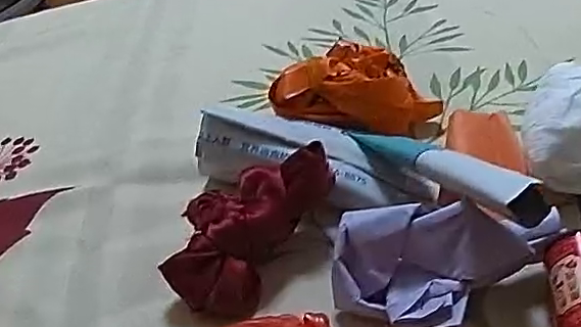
For the orange wrapper at x=344, y=86 to get to the white wad at x=574, y=129, it must be dragged across the image to the right.
direction to move the white wad at x=574, y=129 to reach the rolled paper tube at x=366, y=159, left or right: left
Looking at the image, the orange wrapper at x=344, y=86 is positioned relative to the rolled paper tube at x=366, y=159 in this vertical direction: up.
